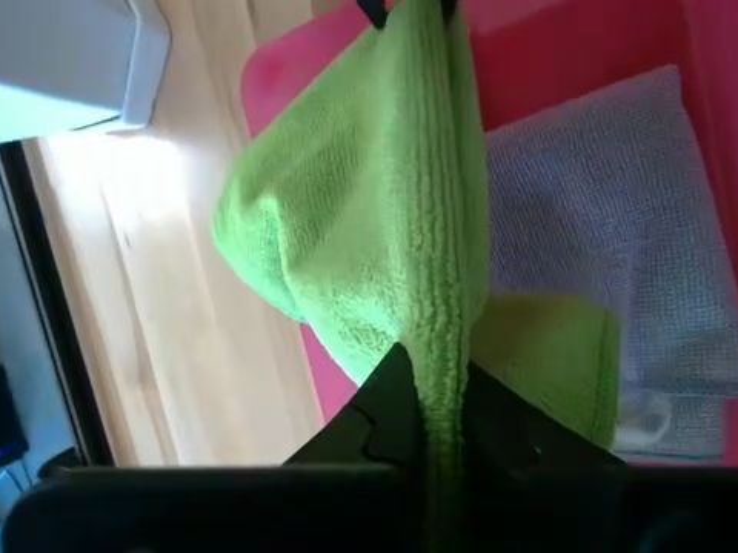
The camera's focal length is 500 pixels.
| nearer the camera, the spot at 521,503 or the folded grey towel located at 628,231 | the spot at 521,503 |
| deeper object, the spot at 251,449 vs the spot at 586,37 | the spot at 251,449 |
| the folded grey towel located at 628,231 distance from the spot at 251,449 | 29.5 cm |
| distant one of the spot at 9,438, the spot at 335,453 | the spot at 9,438 |
| the spot at 125,201 distance from lens | 38.1 cm |
| measured depth of the spot at 563,483 | 4.4 cm |
